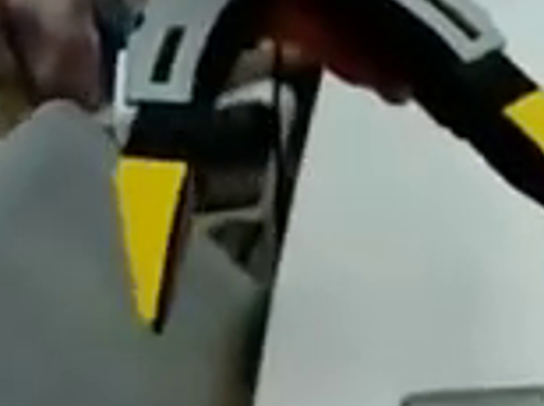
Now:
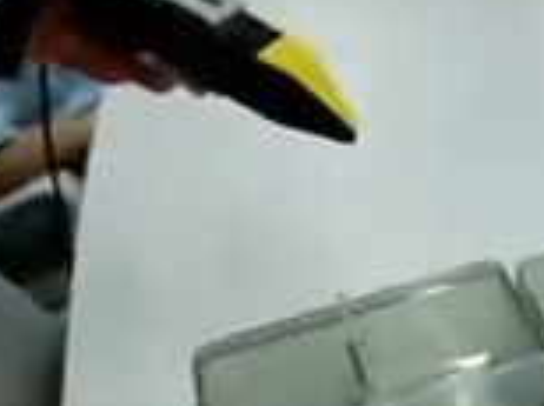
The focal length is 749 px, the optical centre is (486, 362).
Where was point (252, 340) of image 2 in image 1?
[457, 396]
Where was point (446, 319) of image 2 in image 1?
out of view
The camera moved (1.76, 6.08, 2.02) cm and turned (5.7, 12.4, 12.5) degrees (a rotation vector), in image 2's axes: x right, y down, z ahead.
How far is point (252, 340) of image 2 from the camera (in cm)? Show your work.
Match in image 1: (457, 396)
Lens distortion: too large to triangulate
Depth ≈ 25.4 cm
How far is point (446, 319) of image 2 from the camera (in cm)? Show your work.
Match in image 1: out of view, so can't triangulate
Depth ≈ 27.4 cm
